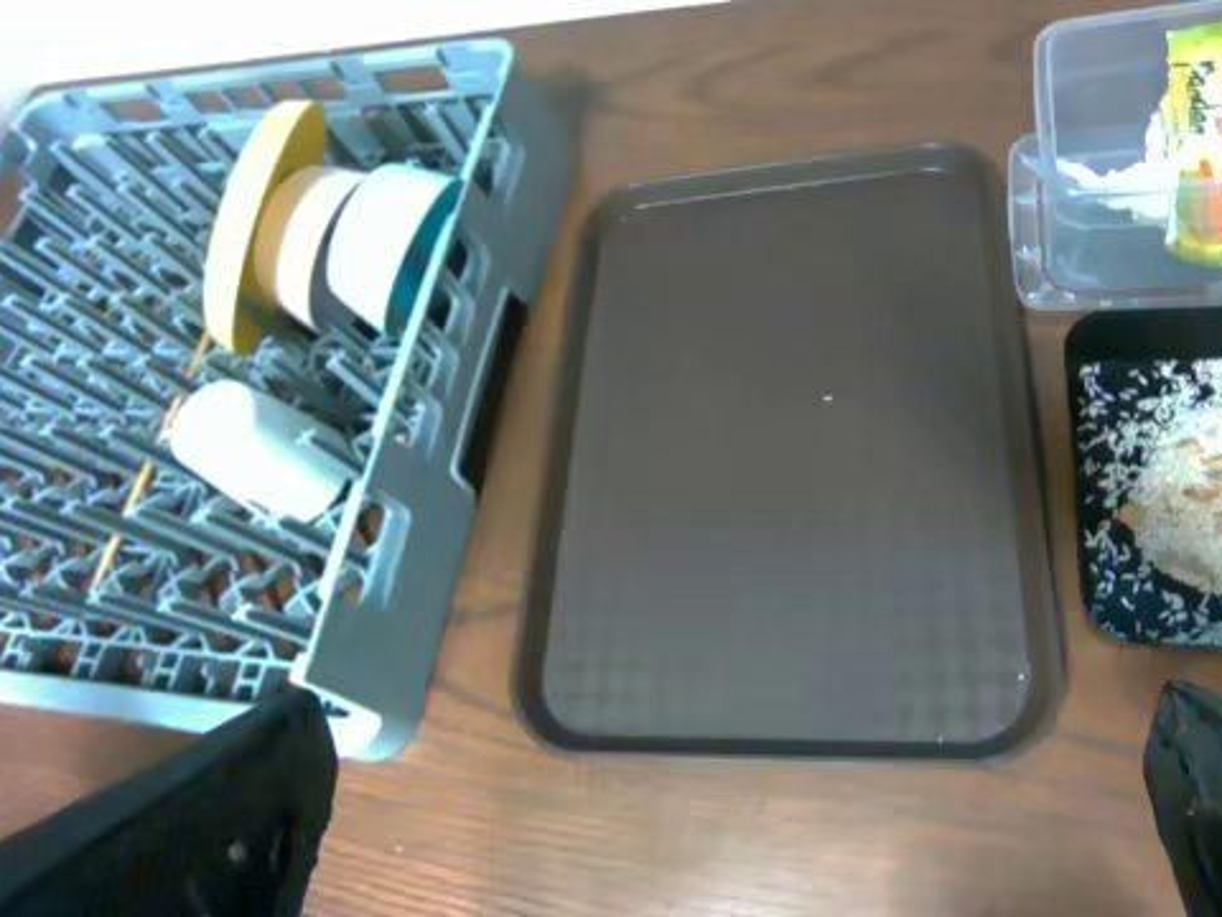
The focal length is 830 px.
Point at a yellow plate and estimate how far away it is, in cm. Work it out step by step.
Location: (286, 141)
Edges: (220, 342), (296, 102)
Span in pixels = sqrt((296 - 220)^2 + (342 - 102)^2) = 252 px
True span ≈ 16.4 cm
Depth = focal length * true span / span in pixels = 830 * 16.4 / 252 = 54.0 cm
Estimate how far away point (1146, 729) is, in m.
0.402
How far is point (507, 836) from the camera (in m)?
0.455
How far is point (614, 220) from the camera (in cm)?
62.7
